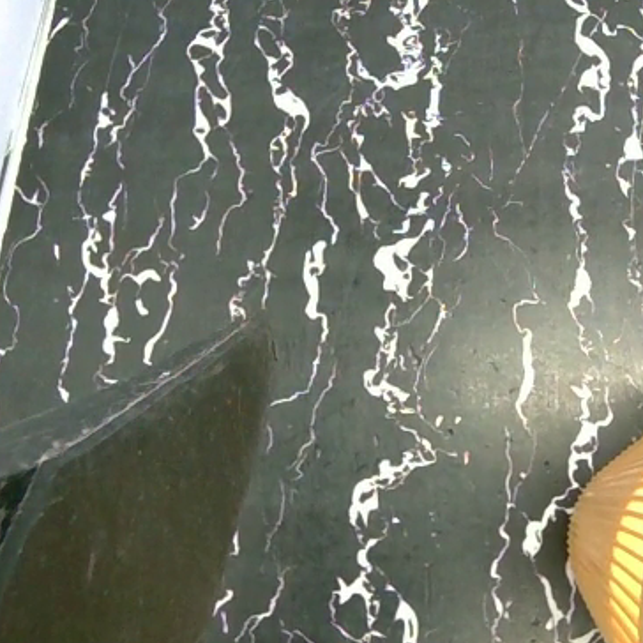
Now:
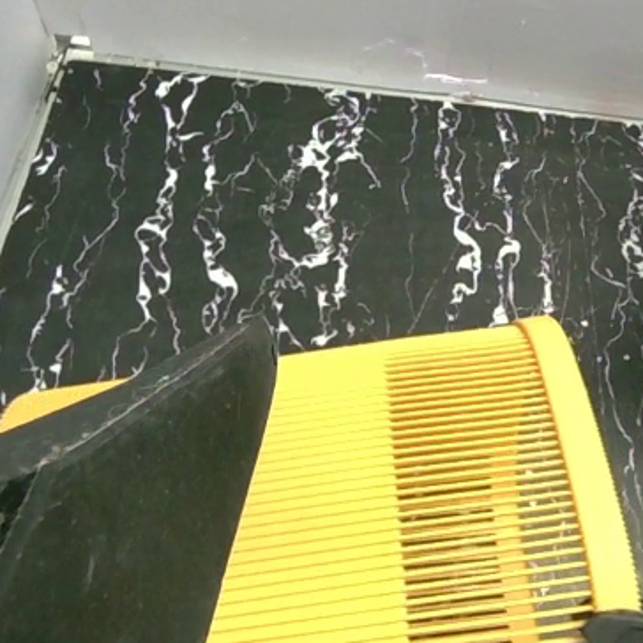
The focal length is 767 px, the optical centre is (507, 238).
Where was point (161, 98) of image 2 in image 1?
out of view
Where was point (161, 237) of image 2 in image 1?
[218, 54]
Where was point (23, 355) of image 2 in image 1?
[74, 202]
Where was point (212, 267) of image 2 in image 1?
[279, 91]
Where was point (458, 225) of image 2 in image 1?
[581, 29]
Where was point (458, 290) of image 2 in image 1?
[580, 116]
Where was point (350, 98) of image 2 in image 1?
out of view
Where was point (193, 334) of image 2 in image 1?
[260, 175]
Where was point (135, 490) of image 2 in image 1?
on the gripper
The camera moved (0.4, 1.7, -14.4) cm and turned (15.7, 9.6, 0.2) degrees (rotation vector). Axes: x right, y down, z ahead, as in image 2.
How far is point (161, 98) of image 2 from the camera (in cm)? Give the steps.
Same point in image 1: out of view, so can't triangulate
Depth by eye ≈ 74.2 cm
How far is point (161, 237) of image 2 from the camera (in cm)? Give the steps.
Same point in image 1: (218, 54)
Lens distortion: small
Without the rotation = (218, 54) rotated by (-15.7, -9.6, -0.2) degrees = (70, 263)
Disparity in x = 70 − 161 = -91 px
Pixels from centre = 70 − 507 = -437 px
Depth = (focal length × move right − pixels from centre × move ahead) ÷ disparity = (767 × 0.4 − (-437) × (-14.4)) ÷ (-91) = (306.8 − 6292.8) ÷ (-91) = -5986 ÷ (-91) = 65.8 cm
